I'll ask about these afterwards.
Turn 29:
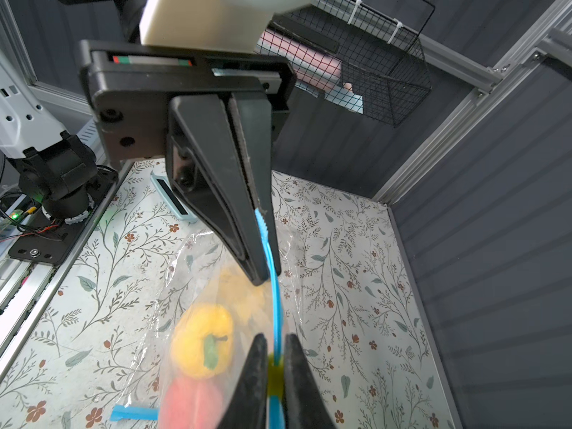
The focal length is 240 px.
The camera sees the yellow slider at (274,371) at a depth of 8 cm.
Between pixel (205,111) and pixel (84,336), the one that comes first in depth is pixel (205,111).
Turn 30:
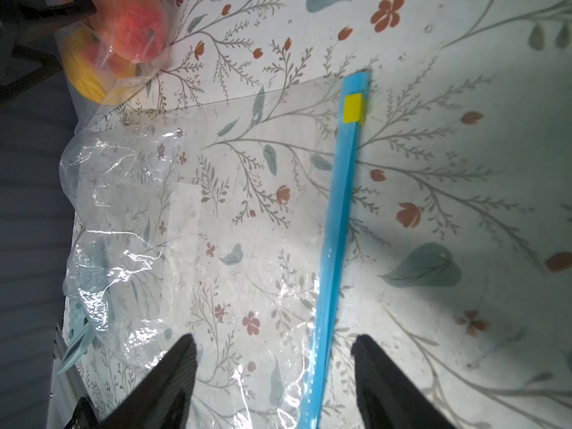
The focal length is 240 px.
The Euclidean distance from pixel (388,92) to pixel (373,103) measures 1 cm.
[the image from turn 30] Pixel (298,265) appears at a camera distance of 16 cm.
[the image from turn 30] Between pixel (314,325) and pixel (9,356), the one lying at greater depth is pixel (9,356).
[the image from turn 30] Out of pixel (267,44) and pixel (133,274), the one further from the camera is pixel (133,274).
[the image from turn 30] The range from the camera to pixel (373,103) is 13 cm.
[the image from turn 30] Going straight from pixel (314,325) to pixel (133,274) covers 25 cm.
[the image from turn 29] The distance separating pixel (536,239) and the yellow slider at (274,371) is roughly 57 cm.
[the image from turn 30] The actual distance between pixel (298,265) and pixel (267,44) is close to 15 cm.
